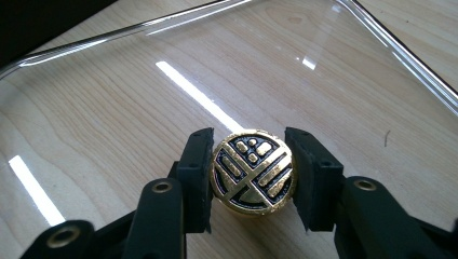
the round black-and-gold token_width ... 2.6 centimetres.
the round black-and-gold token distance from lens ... 7.1 centimetres.
